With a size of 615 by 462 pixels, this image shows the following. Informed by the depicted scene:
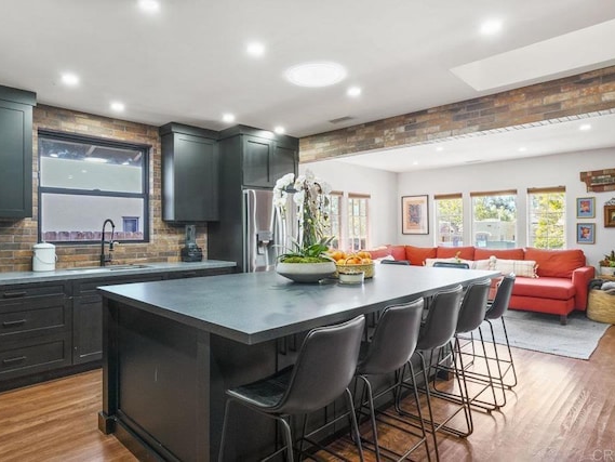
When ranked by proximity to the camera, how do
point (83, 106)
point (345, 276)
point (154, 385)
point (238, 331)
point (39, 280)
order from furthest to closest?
point (83, 106), point (39, 280), point (345, 276), point (154, 385), point (238, 331)

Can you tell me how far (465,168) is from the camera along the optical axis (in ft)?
25.9

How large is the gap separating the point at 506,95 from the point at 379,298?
2665 millimetres

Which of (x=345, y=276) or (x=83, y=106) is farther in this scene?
(x=83, y=106)

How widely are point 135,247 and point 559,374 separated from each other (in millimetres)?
4447

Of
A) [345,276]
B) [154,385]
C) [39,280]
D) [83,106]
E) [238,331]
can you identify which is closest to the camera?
[238,331]

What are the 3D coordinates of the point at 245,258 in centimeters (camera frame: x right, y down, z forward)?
(-74, 32, 476)

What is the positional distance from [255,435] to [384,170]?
722 centimetres

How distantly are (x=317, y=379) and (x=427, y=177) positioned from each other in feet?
25.0

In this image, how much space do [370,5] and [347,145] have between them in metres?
2.75

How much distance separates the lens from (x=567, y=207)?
21.9 feet

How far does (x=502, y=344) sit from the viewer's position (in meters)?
4.48

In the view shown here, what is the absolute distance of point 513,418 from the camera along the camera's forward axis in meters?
2.69

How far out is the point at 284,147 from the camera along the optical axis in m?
5.33

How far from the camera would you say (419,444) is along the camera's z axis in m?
2.12

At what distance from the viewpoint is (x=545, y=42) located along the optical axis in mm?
3016

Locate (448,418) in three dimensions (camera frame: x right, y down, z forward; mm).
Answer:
(918, 1224, 2635)

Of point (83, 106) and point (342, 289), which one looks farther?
point (83, 106)

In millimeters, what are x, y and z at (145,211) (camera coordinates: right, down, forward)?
(-1959, -234, 4785)

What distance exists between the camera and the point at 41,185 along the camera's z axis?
3984 millimetres

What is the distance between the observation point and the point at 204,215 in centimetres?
496

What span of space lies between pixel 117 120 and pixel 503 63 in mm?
3926

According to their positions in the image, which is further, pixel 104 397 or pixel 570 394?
pixel 570 394
